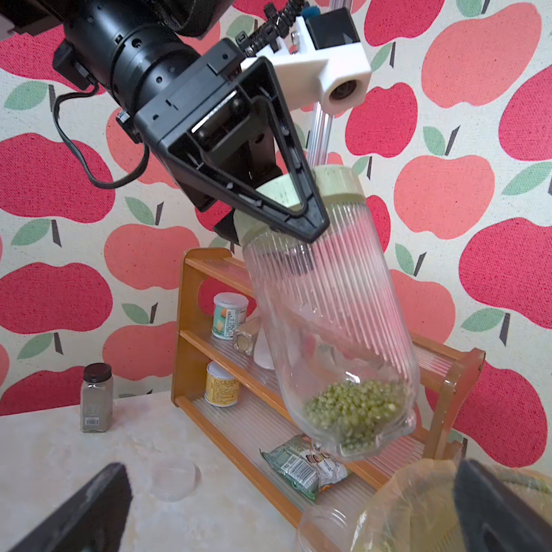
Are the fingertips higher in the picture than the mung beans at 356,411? No.
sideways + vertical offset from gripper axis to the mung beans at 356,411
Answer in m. You'd move 0.033 m to the right and 0.038 m down.
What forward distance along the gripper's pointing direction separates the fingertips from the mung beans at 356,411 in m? Approx. 0.063 m.
